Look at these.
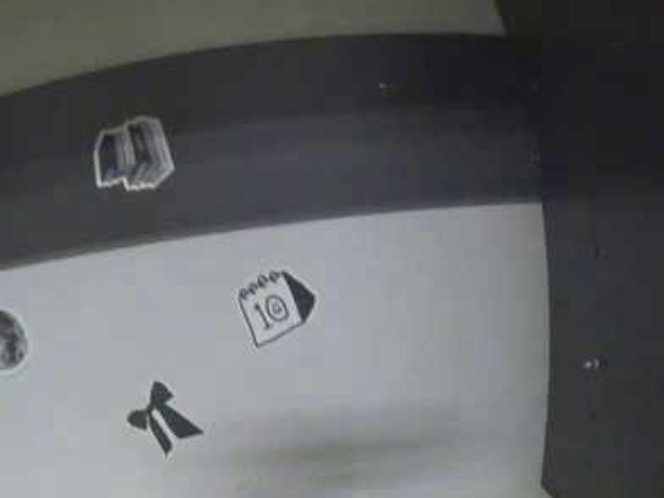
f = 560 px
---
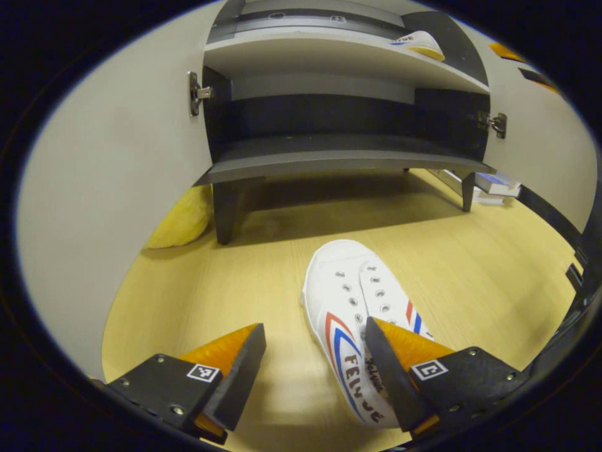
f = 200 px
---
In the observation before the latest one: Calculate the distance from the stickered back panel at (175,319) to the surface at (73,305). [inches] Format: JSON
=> {"result_in": 2.3}
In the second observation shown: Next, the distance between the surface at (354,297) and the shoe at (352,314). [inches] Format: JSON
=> {"result_in": 0.7}
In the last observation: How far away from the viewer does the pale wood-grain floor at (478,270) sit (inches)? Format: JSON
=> {"result_in": 7.9}
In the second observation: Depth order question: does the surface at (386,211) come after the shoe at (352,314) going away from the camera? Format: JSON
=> {"result": true}
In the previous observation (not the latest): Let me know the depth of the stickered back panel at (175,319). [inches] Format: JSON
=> {"result_in": 11.0}
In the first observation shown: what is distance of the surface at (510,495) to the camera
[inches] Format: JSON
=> {"result_in": 12.0}
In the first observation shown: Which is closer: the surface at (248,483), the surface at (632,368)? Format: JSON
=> {"result": "surface at (632,368)"}
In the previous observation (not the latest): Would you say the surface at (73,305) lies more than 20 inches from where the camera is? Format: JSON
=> {"result": false}
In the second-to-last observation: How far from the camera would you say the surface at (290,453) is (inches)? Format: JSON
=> {"result_in": 11.4}
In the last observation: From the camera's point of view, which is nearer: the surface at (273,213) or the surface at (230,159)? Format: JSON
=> {"result": "surface at (230,159)"}
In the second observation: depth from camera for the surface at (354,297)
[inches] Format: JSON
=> {"result_in": 6.4}
